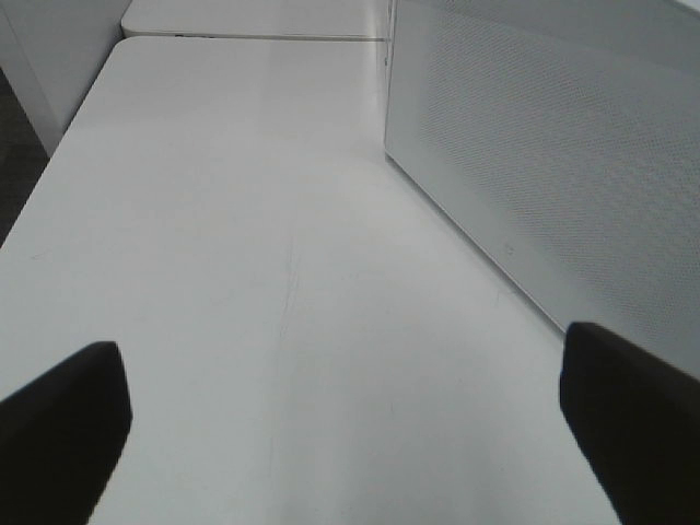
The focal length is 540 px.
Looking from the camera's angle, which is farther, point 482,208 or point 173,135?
point 173,135

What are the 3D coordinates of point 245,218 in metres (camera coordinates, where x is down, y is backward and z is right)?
(-0.019, -0.497, -0.094)

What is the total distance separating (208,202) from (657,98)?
14.70 inches

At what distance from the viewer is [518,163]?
376 mm

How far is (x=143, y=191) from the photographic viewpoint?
0.518 meters

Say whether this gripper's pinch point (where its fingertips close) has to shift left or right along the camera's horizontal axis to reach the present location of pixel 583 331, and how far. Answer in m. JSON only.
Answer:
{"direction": "right", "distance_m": 0.049}

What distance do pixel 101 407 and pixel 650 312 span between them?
321mm

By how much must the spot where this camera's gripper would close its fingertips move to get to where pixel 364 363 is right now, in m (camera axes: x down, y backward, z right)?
(0.062, -0.282, 0.013)

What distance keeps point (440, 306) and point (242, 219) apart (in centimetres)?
19.6

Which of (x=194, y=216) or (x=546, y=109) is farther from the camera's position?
(x=194, y=216)

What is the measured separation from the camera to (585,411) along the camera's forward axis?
0.369 ft

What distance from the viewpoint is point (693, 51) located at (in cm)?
24.5

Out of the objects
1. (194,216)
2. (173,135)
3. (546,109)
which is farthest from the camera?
(173,135)

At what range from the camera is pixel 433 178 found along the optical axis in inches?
18.98

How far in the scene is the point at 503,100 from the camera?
1.196 ft

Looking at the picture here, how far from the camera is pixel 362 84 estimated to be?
2.070 feet

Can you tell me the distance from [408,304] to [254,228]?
0.516ft

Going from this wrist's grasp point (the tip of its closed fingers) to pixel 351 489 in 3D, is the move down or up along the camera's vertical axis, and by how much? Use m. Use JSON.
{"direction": "down", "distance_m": 0.128}

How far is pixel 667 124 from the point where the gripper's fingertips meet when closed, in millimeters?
236

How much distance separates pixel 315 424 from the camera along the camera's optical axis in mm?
373

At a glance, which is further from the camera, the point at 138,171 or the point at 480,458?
the point at 138,171

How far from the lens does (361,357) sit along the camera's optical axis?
40.6 centimetres

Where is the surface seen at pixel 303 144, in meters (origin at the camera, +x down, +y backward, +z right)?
(-0.098, -0.563, -0.046)

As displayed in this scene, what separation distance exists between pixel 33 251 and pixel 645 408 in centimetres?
49.8

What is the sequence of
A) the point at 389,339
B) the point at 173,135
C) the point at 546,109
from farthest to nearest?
the point at 173,135, the point at 389,339, the point at 546,109

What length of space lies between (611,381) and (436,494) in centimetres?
27.8

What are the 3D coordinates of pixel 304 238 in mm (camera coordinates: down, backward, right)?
(0, -481, -39)
